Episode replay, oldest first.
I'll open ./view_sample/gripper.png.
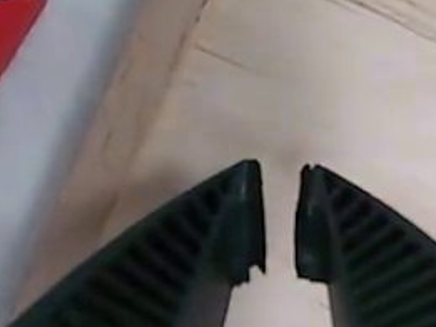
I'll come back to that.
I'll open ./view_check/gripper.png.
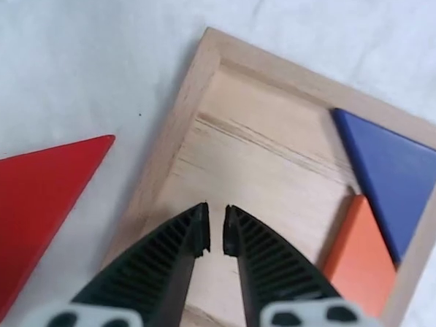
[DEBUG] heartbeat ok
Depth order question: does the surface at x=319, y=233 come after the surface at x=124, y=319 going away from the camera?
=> Yes.
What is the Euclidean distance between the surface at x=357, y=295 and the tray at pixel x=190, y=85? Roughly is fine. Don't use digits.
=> Four inches.
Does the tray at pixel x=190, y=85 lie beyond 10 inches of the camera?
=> No.
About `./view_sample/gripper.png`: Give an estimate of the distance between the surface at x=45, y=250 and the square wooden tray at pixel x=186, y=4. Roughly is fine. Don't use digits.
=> Two inches.
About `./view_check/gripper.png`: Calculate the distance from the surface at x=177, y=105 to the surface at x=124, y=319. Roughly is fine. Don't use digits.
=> Three inches.
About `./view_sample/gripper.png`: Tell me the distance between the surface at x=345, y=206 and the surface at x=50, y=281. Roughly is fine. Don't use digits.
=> Two inches.
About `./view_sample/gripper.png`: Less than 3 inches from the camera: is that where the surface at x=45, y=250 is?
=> No.
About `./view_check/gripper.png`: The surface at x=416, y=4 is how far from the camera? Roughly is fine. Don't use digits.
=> Six inches.
